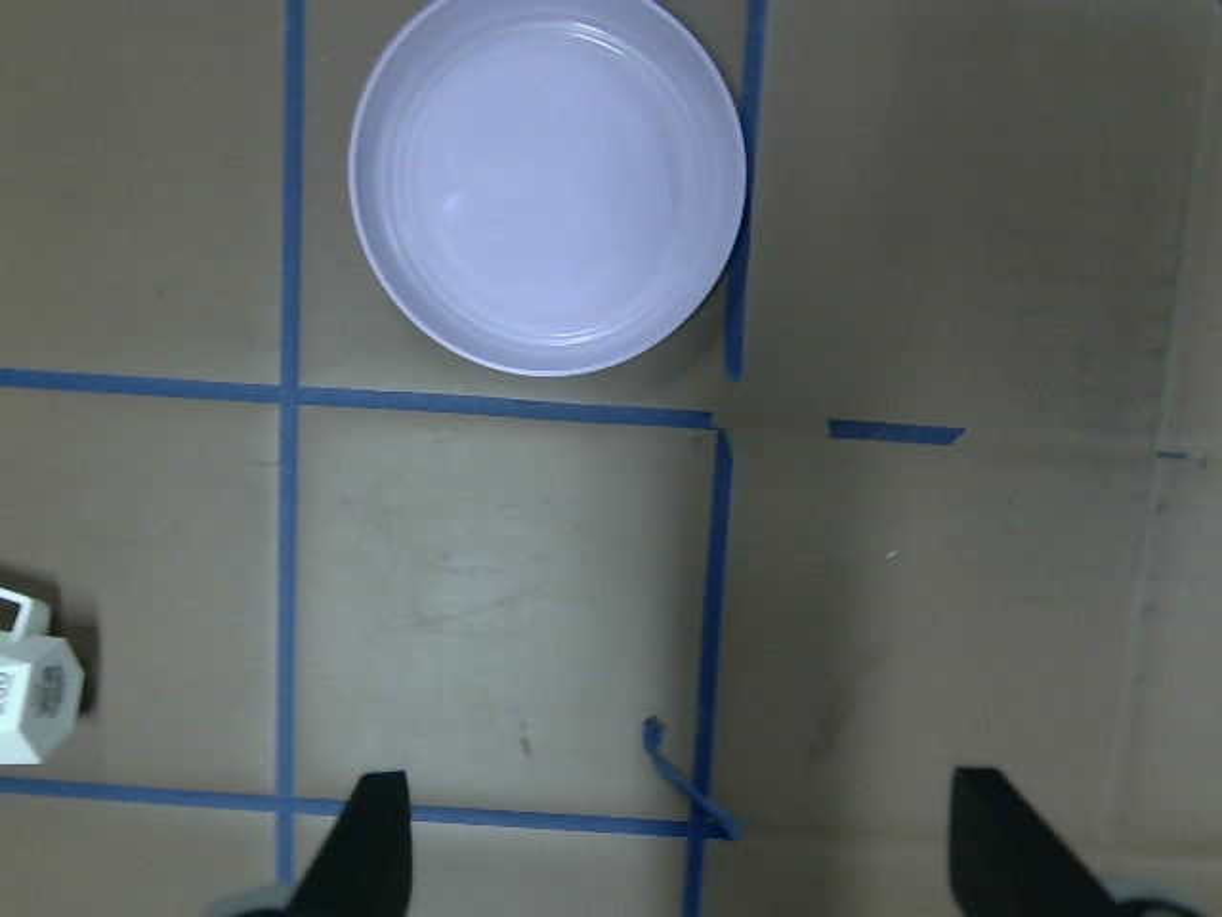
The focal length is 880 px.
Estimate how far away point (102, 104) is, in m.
0.463
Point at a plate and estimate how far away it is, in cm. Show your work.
Location: (548, 163)
Endpoints: (350, 188), (743, 188)
Span in the image = 743 - 350 = 393 px
Physical span ~ 19.9 cm
Distance = focal length * physical span / span in the image = 880 * 19.9 / 393 = 44.6 cm
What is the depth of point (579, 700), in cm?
50.6
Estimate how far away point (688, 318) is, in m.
0.477
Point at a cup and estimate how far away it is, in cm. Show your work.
Location: (41, 669)
Endpoints: (42, 602), (42, 761)
Span in the image = 761 - 602 = 159 px
Physical span ~ 8.4 cm
Distance = focal length * physical span / span in the image = 880 * 8.4 / 159 = 46.5 cm
